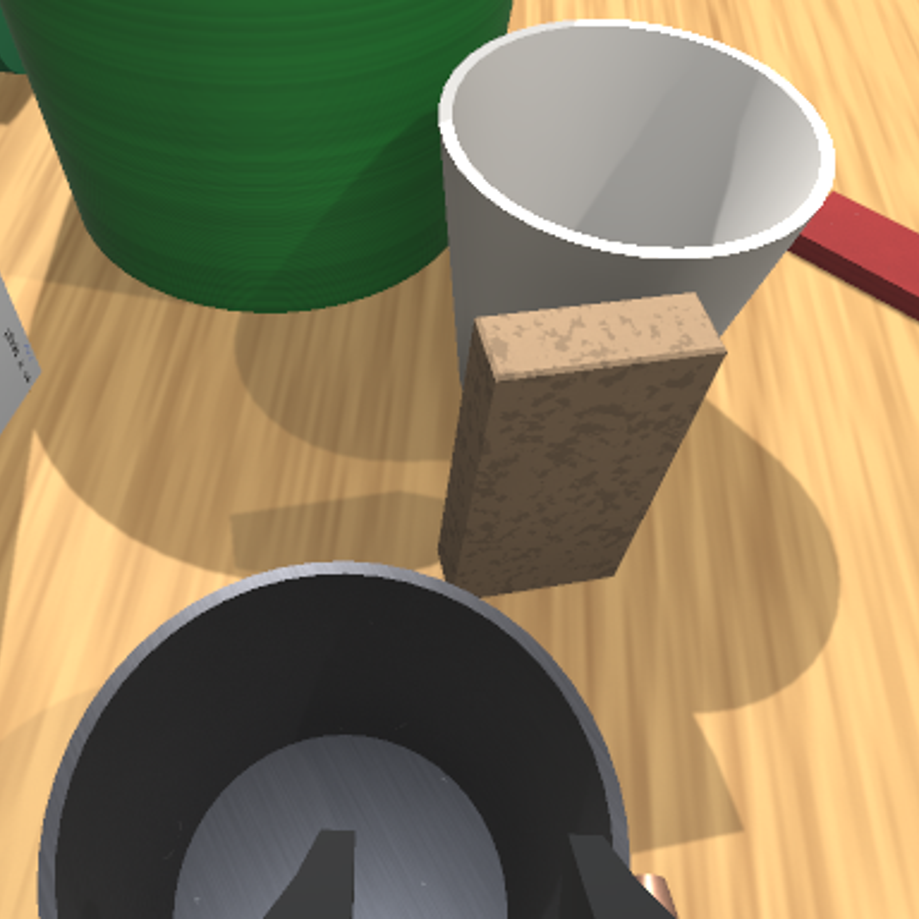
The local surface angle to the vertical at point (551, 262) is 9°.
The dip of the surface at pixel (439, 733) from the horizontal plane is 81°.
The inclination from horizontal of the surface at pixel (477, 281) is 81°.
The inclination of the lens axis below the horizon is 54°.
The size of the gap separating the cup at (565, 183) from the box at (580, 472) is 0.4 inches.
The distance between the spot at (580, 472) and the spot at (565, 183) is 4.3 inches.
